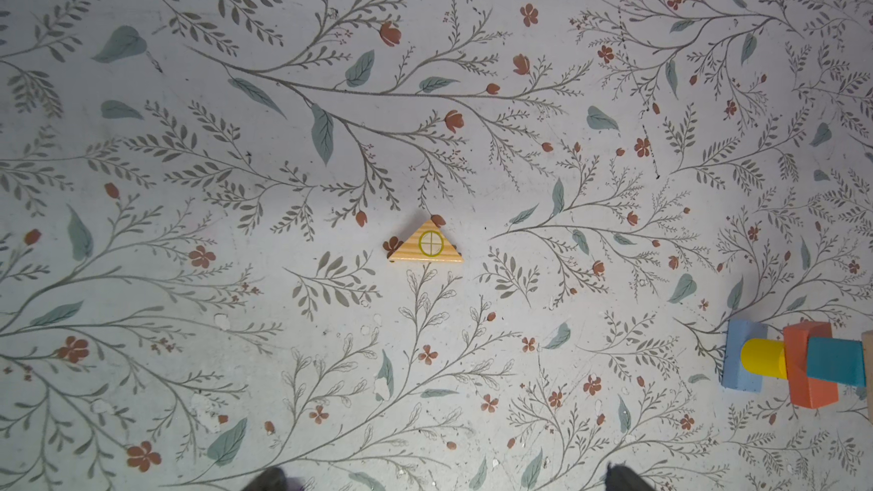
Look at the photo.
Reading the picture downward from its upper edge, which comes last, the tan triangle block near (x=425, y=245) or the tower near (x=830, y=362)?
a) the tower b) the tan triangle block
a
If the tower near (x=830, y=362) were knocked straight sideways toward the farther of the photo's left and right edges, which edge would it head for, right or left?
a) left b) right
a
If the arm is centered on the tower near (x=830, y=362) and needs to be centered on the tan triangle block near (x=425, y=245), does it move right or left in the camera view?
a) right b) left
b
